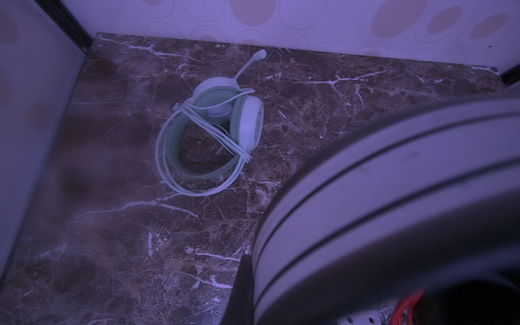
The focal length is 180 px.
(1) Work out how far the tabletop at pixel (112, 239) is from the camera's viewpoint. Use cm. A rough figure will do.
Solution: 33
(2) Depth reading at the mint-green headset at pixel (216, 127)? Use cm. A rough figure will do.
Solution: 35
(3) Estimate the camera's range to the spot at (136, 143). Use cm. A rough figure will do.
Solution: 39
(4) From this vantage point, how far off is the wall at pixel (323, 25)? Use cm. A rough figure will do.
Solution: 44
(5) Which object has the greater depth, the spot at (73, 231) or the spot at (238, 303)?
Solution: spot at (73, 231)
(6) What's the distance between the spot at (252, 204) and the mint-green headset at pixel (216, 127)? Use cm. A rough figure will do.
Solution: 16
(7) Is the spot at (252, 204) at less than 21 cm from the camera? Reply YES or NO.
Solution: NO.
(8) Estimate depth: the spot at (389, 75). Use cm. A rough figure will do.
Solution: 49
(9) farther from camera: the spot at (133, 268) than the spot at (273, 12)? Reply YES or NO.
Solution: NO.
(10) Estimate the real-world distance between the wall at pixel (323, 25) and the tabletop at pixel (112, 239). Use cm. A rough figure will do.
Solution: 62
